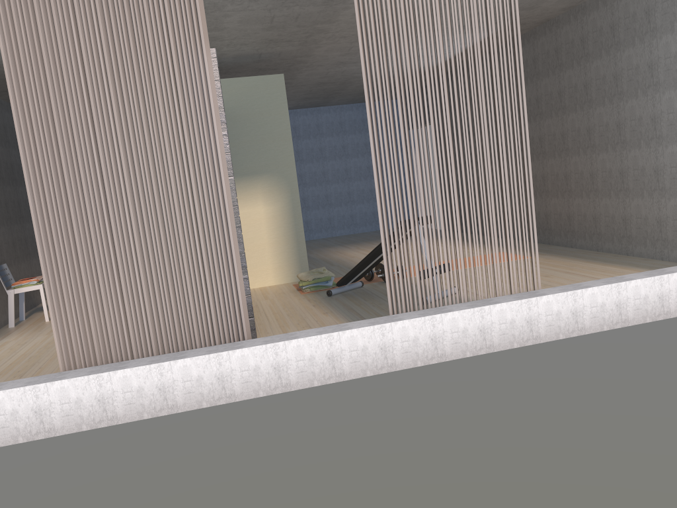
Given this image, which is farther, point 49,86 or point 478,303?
point 478,303

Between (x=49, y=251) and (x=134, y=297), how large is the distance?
1.77 feet

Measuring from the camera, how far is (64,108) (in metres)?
3.32

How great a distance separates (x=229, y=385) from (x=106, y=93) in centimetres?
183

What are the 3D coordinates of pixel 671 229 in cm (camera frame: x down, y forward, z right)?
(-23, 565, 321)

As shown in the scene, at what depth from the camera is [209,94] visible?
3517mm

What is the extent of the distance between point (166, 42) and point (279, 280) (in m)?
4.16

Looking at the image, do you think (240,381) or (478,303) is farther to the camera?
(478,303)

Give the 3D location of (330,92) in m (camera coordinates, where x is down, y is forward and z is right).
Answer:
(-2.92, 10.64, -0.14)

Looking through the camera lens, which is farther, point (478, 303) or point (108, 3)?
point (478, 303)

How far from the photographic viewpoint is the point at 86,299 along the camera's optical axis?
3441mm

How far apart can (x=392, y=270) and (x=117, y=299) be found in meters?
1.71

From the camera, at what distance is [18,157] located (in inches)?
317

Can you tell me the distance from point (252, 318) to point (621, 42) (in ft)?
15.4

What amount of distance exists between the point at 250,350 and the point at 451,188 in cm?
165

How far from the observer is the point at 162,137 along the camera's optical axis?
3451mm

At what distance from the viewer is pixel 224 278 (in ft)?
11.8

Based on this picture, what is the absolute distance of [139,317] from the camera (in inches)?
138

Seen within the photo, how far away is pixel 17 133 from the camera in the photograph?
10.8 feet

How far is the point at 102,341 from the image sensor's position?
3490mm

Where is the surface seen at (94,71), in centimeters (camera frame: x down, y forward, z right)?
(-104, 334, -139)
